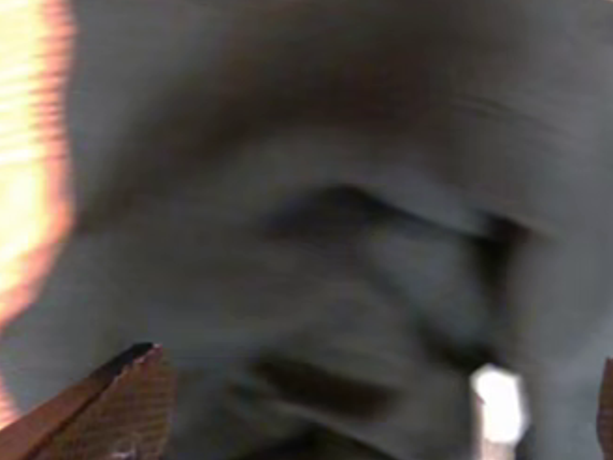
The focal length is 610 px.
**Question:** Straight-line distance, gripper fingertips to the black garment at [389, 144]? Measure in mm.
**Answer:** 118 millimeters

